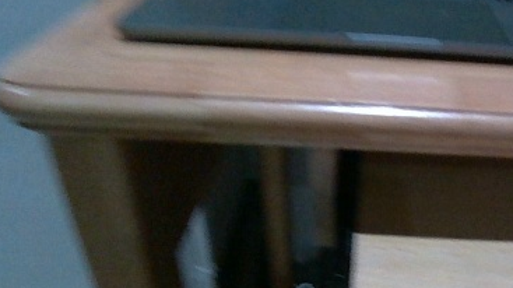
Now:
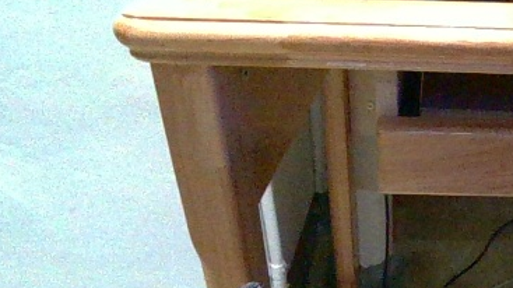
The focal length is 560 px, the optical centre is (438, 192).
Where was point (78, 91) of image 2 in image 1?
hidden
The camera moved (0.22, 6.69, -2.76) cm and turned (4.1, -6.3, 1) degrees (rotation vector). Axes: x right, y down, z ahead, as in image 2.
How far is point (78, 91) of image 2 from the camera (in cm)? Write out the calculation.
Same point in image 1: hidden, so can't triangulate
Depth ≈ 65.1 cm
